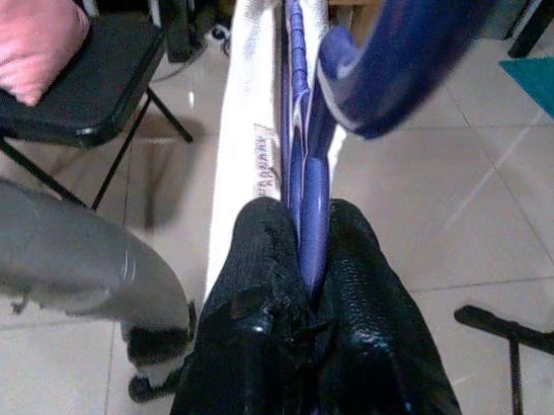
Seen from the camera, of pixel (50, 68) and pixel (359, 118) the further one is pixel (50, 68).
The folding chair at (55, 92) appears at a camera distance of 31.1 inches.
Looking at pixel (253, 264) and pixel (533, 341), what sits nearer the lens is pixel (253, 264).
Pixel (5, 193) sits 12.7 inches from the camera.
